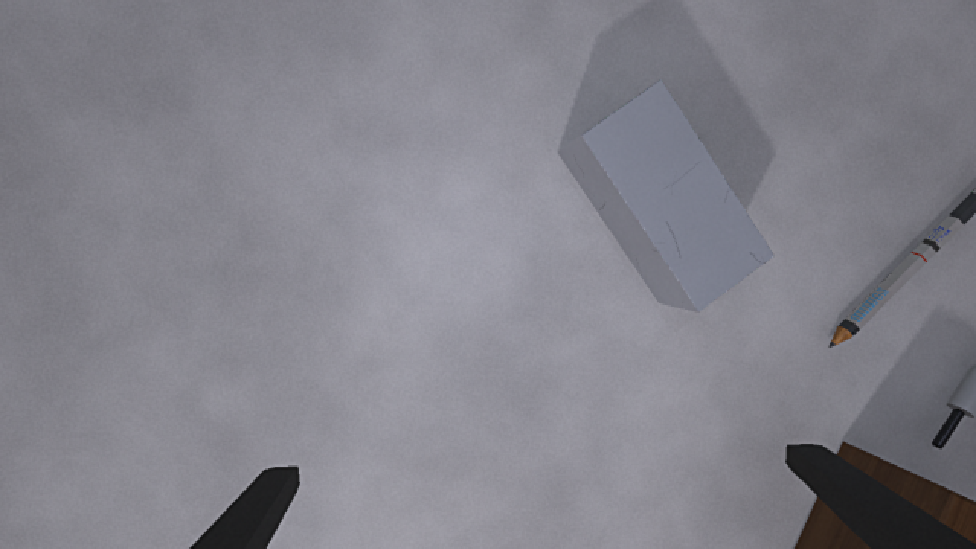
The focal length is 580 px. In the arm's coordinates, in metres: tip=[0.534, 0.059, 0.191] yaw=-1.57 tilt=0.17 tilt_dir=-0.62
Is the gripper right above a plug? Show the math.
Plug: at (959, 407)
Spot straight below the gripper: (480, 352)
Error right in the picture ≈ 0.193 m
Error up in the picture ≈ -0.033 m
Picture right, in the arm's axes = (cos(yaw), sin(yaw)) = (cos(-1.57), sin(-1.57)) = (0.001, -1.000)
Picture up, in the arm's axes = (-sin(yaw), cos(yaw)) = (1.000, 0.001)
Move = error right × picture right + error up × picture up = 0.193 × (0.001, -1.000) + (-0.033) × (1.000, 0.001) = (-0.033, -0.193) m
Target = tip + move = (0.534, 0.059) + (-0.033, -0.193) = (0.501, -0.134) m
Distance to move = √((-0.033)² + (-0.193)²) = 0.196 m
Lined up (within 0.02 m)? 0.196 ≥ 0.02, so no
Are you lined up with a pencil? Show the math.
Pencil: at (905, 270)
Spot straight below the gripper: (480, 352)
Error right in the picture ≈ 0.170 m
Error up in the picture ≈ 0.024 m
Picture right, in the arm's axes = (cos(yaw), sin(yaw)) = (cos(-1.57), sin(-1.57)) = (0.001, -1.000)
Picture up, in the arm's axes = (-sin(yaw), cos(yaw)) = (1.000, 0.001)
Move = error right × picture right + error up × picture up = 0.170 × (0.001, -1.000) + 0.024 × (1.000, 0.001) = (0.024, -0.170) m
Target = tip + move = (0.534, 0.059) + (0.024, -0.170) = (0.558, -0.111) m
Distance to move = √(0.024² + (-0.170)²) = 0.172 m
Lined up (within 0.02 m)? 0.172 ≥ 0.02, so no
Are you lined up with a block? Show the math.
Block: at (667, 202)
Spot straight below the gripper: (480, 352)
Error right in the picture ≈ 0.060 m
Error up in the picture ≈ 0.052 m
Picture right, in the arm's axes = (cos(yaw), sin(yaw)) = (cos(-1.57), sin(-1.57)) = (0.001, -1.000)
Picture up, in the arm's axes = (-sin(yaw), cos(yaw)) = (1.000, 0.001)
Move = error right × picture right + error up × picture up = 0.060 × (0.001, -1.000) + 0.052 × (1.000, 0.001) = (0.052, -0.060) m
Target = tip + move = (0.534, 0.059) + (0.052, -0.060) = (0.586, -0.001) m
Distance to move = √(0.052² + (-0.060)²) = 0.079 m
Lined up (within 0.02 m)? 0.079 ≥ 0.02, so no
